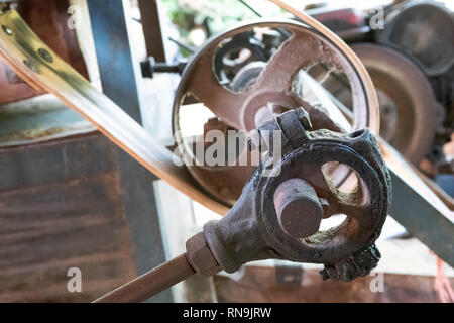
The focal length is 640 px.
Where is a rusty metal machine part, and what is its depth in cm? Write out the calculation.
Location: (267, 213)
Edge pixels: (98, 300), (384, 167)
Size in pixels = √((384 - 98)² + (300 - 167)²) = 315 px
True size ≈ 36.0 cm
Depth = focal length · true size / size in pixels = 640 · 36.0 / 315 = 73.1 cm
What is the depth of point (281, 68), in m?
1.02
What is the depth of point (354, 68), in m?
0.92
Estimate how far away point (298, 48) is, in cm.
100.3
